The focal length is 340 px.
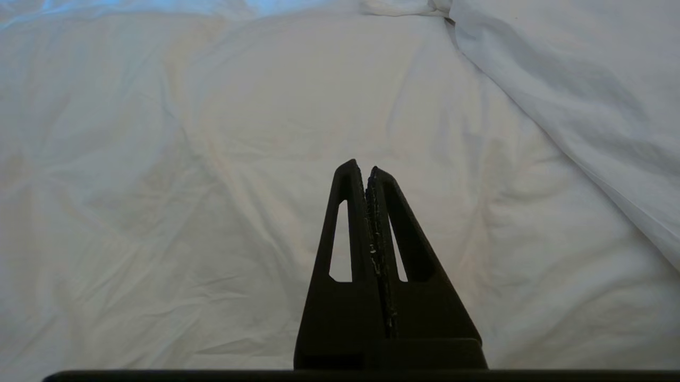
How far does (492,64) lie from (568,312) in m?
0.249

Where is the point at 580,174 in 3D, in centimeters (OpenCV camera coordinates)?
(21.4, -1.7, 30.2)

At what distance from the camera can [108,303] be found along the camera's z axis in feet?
1.068

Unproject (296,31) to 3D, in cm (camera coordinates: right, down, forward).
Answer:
(-5.6, -20.7, 43.4)

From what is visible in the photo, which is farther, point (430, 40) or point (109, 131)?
point (430, 40)

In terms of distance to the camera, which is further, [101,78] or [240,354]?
[101,78]

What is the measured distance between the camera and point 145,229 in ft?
1.167

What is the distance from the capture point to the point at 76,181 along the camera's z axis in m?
0.360

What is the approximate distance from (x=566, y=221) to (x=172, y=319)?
0.369 m

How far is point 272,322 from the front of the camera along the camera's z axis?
12.29 inches

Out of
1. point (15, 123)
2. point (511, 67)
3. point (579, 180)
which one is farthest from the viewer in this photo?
point (15, 123)

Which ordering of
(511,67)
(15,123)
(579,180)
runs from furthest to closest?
(15,123), (511,67), (579,180)

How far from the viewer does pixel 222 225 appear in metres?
0.342

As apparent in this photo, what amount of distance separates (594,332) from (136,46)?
1.890ft

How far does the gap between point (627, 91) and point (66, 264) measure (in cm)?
54.7

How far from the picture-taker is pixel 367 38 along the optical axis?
0.413 metres

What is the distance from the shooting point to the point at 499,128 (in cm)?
31.7

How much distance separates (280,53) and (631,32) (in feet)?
1.140

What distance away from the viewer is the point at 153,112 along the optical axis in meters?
0.359

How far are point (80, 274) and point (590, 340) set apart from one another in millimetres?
491

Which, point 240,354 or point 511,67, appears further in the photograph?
point 511,67

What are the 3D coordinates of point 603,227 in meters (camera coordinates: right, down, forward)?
(0.228, 0.029, 0.294)

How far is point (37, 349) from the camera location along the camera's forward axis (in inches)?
11.99
